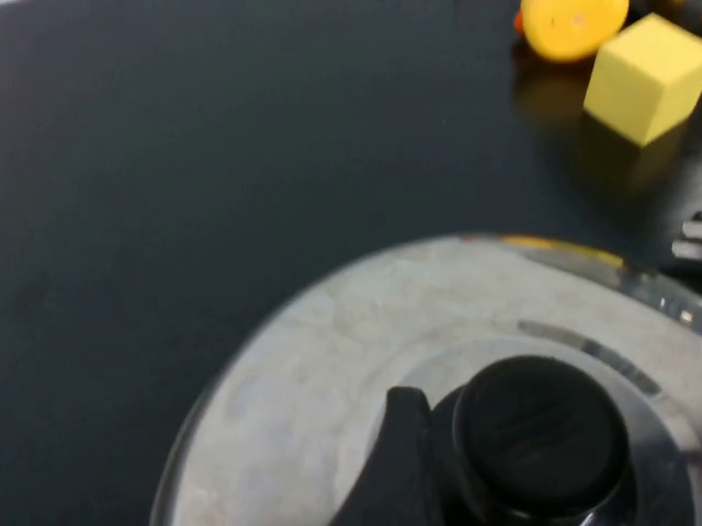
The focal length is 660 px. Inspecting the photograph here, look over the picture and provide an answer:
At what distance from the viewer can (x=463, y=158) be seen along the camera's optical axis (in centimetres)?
27.1

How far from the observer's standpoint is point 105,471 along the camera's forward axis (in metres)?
0.199

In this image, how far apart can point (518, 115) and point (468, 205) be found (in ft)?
0.189

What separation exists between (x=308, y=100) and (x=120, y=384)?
15.4 cm

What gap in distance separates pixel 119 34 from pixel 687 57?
0.269m

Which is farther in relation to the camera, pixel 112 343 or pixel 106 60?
pixel 106 60

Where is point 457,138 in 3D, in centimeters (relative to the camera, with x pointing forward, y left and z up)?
(27.8, -4.7, 5.6)

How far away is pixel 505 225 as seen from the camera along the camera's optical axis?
246mm

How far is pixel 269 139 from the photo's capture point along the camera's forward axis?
0.289 meters

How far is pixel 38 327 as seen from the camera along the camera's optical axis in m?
0.237

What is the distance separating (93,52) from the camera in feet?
1.119

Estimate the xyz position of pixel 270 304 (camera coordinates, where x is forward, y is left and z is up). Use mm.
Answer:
(233, 27, -11)

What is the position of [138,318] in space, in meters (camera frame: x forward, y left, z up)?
(0.235, 0.074, -0.016)

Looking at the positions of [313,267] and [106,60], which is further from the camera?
[106,60]

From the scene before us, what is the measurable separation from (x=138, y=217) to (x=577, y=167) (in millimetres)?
175

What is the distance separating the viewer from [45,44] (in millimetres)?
350

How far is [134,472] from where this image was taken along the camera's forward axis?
198mm

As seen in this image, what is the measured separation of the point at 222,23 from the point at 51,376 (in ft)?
0.688

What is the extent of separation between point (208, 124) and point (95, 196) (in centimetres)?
5.9

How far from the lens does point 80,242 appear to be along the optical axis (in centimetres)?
26.1
